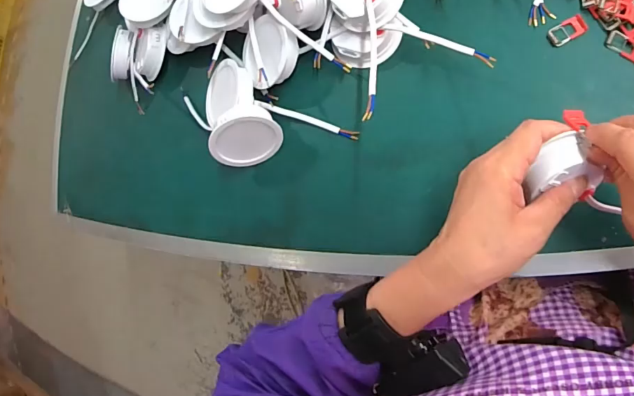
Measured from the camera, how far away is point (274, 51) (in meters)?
0.391

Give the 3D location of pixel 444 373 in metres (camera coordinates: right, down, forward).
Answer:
(0.080, 0.128, 0.280)

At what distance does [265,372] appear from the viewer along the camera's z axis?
298 millimetres

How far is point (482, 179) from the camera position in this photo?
0.240m

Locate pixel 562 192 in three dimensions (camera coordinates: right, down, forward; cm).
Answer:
(15.5, 0.0, 24.3)

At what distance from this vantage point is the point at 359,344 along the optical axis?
0.280 meters

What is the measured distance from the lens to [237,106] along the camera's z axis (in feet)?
1.315

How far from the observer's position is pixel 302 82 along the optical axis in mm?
419

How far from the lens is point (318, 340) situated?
28.4cm

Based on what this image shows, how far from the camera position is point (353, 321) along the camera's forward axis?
0.282 m

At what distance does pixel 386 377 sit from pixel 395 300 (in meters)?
0.072

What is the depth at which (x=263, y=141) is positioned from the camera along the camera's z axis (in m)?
0.410

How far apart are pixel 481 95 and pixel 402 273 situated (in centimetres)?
18.1

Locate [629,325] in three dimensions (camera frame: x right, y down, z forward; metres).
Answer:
(0.258, 0.129, 0.294)
